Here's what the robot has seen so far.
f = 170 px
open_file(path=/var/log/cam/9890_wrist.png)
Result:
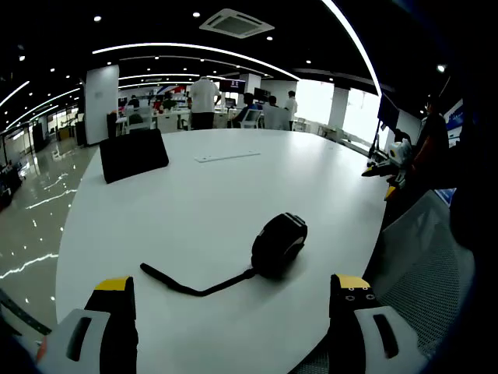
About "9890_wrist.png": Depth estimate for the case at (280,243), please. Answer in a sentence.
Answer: The case at (280,243) lies at roughly 0.199 m from the camera.
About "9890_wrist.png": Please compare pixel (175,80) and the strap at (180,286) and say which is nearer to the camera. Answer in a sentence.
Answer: Weighing pixel (175,80) against the strap at (180,286) for camera distance, the nearer is the strap at (180,286).
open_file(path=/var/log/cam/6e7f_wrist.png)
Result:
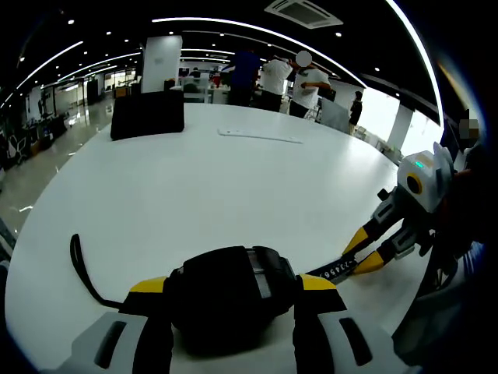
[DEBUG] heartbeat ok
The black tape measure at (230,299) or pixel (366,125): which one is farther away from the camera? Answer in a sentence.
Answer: Seen from the camera, of the black tape measure at (230,299) and pixel (366,125) the further one is pixel (366,125).
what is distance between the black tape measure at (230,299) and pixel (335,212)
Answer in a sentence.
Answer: The 3D distance between the black tape measure at (230,299) and pixel (335,212) comes to 0.252 m.
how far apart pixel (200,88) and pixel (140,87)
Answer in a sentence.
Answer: Pixel (200,88) and pixel (140,87) are 2.813 m apart.
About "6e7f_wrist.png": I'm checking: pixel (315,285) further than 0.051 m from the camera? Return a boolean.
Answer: True
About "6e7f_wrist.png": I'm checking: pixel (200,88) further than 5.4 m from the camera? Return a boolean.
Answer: False
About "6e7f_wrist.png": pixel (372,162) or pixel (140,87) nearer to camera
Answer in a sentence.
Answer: Between pixel (140,87) and pixel (372,162), the nearer to the camera turns out to be pixel (372,162).
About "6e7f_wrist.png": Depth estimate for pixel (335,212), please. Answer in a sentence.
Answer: The range from the camera to pixel (335,212) is 0.250 m.
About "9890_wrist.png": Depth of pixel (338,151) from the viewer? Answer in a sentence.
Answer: Pixel (338,151) appears at a camera distance of 1.014 m.
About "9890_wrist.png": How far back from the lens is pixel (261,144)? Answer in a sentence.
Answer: Pixel (261,144) sits 0.818 m from the camera.
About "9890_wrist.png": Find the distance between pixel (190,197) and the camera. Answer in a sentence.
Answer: The z-distance from the camera to pixel (190,197) is 0.372 m.
